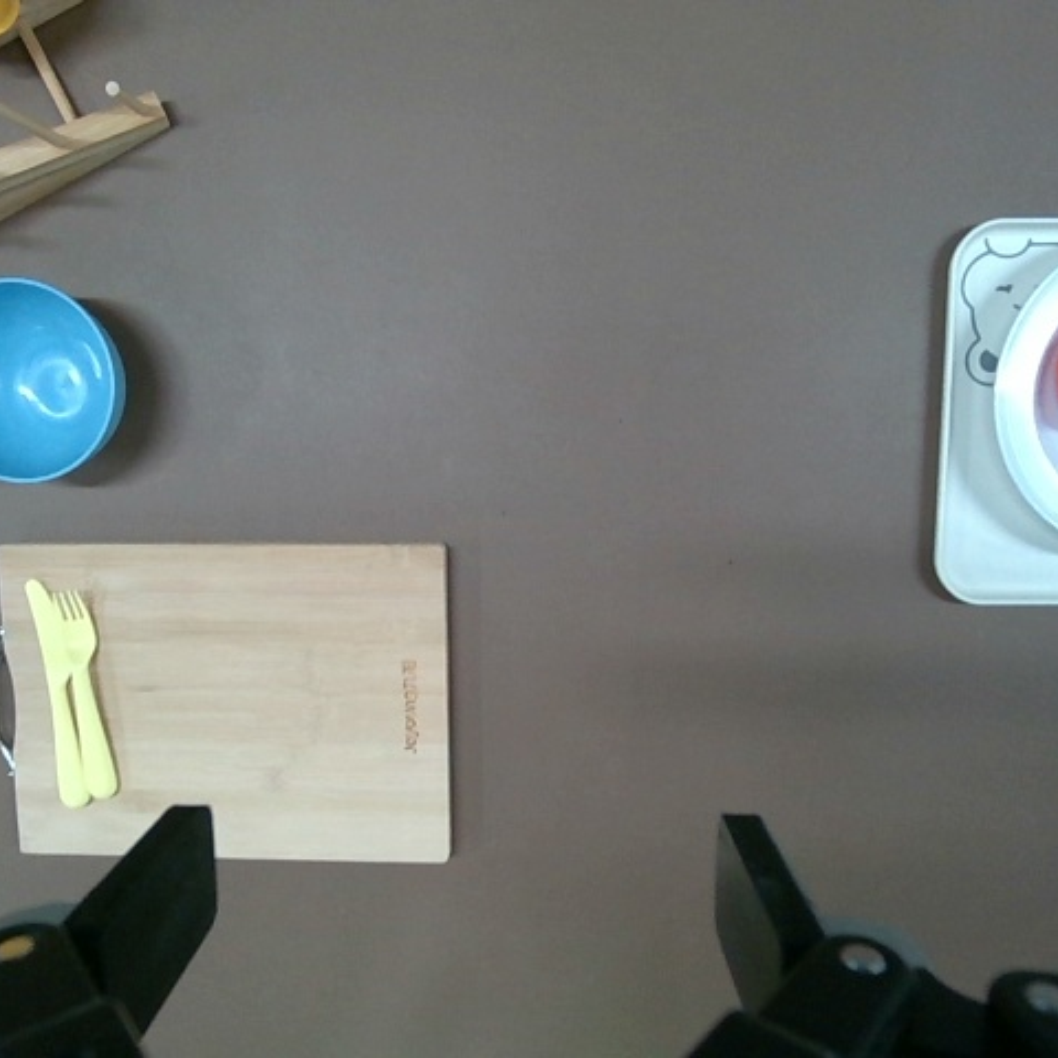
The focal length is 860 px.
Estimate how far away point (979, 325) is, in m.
0.59
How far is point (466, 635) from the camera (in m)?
0.63
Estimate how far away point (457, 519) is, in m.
0.62
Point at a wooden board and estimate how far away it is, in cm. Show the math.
Position in the image: (272, 677)
Endpoints: (14, 703), (446, 703)
Size in pixels = 446 − 14 = 432 px
Real size ≈ 32.4 cm
Distance from the camera = focal length × real size ÷ size in pixels = 860 × 32.4 ÷ 432 = 64.5 cm
